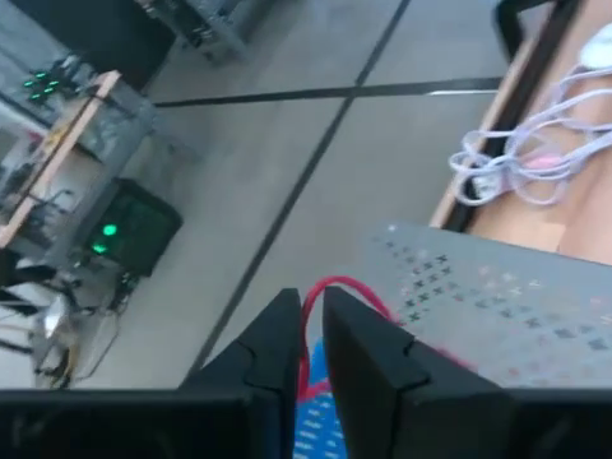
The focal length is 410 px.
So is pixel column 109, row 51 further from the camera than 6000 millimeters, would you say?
No.

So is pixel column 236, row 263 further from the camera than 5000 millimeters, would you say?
No.

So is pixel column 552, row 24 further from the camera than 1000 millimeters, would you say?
No.

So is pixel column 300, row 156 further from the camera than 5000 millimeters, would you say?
No.

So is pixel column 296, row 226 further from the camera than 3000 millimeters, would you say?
No.

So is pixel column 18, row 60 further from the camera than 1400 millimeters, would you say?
Yes.

